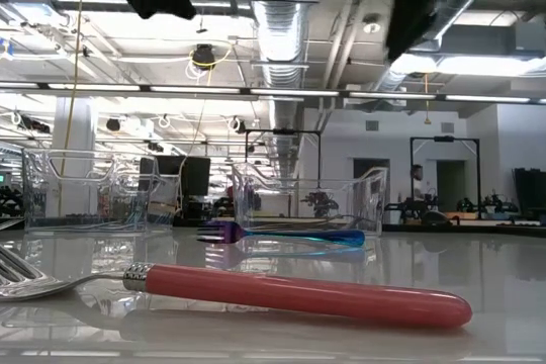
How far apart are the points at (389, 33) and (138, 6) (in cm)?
28.5
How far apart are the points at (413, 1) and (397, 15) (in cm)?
2.1
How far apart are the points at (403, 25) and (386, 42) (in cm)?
2.5
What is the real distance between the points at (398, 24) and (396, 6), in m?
0.020
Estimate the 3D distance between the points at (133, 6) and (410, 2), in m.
0.309
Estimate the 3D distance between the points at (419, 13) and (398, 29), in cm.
2.6
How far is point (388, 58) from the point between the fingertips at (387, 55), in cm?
2.4
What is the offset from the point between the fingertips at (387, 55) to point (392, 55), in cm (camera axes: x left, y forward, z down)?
-1.3, 2.0, -0.8
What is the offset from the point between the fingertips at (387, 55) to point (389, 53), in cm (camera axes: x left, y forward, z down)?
-0.9, 2.1, -1.1
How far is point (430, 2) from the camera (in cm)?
36.8
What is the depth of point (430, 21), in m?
0.434
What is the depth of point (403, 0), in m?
0.379
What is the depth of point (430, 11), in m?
0.464
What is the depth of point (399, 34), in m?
0.388
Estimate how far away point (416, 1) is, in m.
0.373
